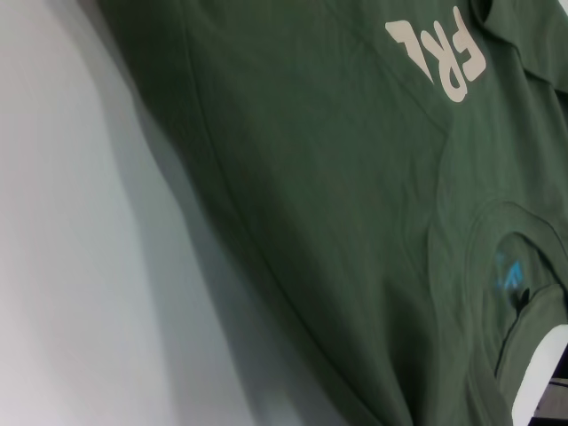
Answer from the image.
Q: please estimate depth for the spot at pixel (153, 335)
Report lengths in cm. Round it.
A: 17
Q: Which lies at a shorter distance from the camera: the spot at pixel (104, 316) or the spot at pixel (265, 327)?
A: spot at pixel (104, 316)
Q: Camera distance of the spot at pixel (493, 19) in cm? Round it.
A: 39
